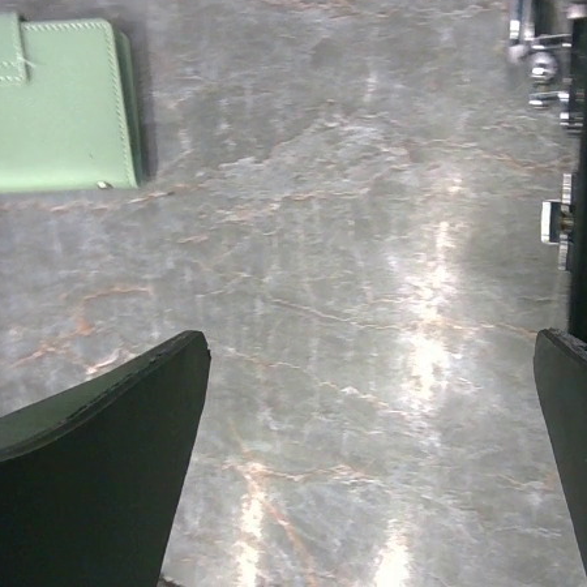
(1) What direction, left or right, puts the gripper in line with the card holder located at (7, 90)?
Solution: left
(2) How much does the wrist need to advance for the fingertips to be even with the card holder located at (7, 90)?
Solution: 152 mm
